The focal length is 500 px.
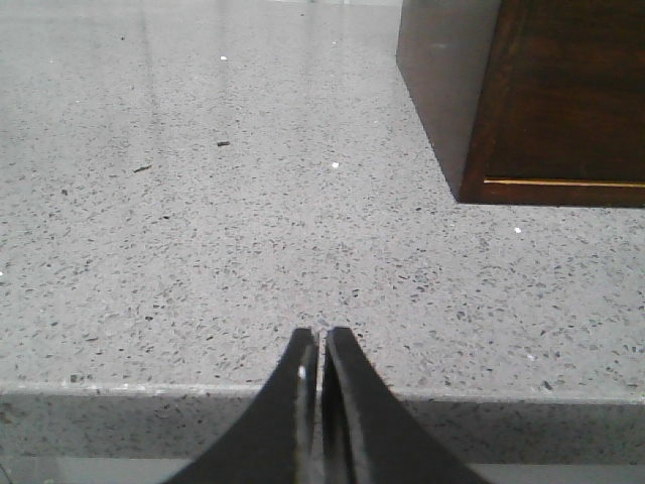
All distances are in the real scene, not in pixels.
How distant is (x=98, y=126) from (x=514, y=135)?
25.8cm

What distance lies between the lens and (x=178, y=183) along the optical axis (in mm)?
275

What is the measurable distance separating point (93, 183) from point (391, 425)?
24.5 cm

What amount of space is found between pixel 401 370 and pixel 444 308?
0.122 ft

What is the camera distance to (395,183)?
0.922 feet

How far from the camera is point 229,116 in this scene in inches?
13.91

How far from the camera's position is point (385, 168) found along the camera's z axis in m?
0.294

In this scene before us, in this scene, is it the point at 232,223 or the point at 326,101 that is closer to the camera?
the point at 232,223

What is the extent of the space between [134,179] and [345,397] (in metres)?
0.228

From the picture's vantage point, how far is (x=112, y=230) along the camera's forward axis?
0.779 ft

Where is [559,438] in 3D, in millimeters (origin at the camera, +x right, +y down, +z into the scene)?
(81, 74, 172)

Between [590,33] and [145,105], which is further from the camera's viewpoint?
[145,105]

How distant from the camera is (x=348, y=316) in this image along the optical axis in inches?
7.68

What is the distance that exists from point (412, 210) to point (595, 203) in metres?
0.094

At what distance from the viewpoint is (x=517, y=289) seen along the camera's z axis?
8.25 inches

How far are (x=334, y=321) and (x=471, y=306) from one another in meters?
0.056

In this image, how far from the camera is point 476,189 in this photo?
0.257m

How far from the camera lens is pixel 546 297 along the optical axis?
20.6 centimetres

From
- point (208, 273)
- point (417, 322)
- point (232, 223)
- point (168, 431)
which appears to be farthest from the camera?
point (232, 223)

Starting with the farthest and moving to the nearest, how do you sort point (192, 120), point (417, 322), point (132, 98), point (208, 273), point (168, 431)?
point (132, 98)
point (192, 120)
point (208, 273)
point (417, 322)
point (168, 431)

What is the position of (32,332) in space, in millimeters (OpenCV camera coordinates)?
(-107, 41, 185)

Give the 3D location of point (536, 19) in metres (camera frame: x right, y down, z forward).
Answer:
(0.089, -0.085, 0.210)
